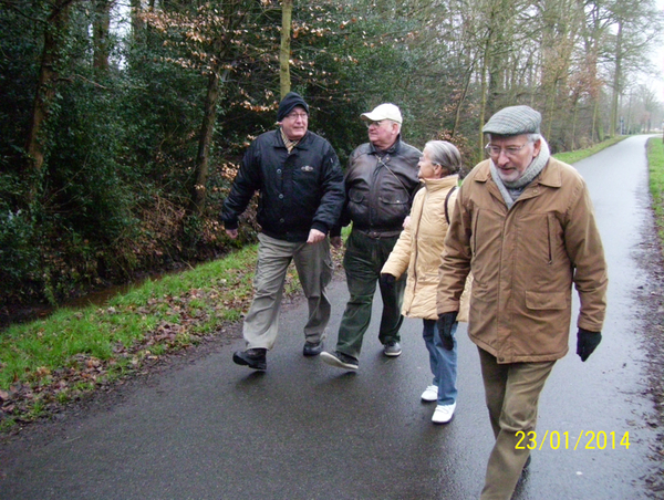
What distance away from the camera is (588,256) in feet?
9.64

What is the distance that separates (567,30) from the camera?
30703 millimetres

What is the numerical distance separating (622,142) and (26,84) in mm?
54555

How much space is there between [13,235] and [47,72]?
2.41 metres

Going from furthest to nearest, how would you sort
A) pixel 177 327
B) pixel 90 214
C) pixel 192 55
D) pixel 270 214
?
pixel 192 55 → pixel 90 214 → pixel 177 327 → pixel 270 214

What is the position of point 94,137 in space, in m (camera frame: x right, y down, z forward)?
(-3.77, -1.78, 10.00)

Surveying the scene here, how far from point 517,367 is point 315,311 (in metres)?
2.70

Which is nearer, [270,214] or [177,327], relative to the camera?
[270,214]

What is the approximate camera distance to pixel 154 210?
11.8 m

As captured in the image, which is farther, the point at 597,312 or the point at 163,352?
the point at 163,352

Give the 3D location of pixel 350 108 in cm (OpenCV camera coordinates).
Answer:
(46, -353, 1576)

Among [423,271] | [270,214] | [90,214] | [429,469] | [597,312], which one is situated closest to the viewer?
[597,312]

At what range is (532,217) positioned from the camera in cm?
296

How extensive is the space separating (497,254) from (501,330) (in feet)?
1.23

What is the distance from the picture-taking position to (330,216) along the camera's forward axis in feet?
16.5

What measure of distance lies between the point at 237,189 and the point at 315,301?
46.9 inches

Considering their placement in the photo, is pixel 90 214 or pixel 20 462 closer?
pixel 20 462

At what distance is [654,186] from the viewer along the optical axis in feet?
60.8

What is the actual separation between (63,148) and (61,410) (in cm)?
613

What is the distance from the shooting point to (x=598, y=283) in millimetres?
2957

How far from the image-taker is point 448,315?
351cm

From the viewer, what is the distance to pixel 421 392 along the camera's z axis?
15.8 feet

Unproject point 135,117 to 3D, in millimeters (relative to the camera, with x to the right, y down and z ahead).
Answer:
(-3641, -2451, 11680)
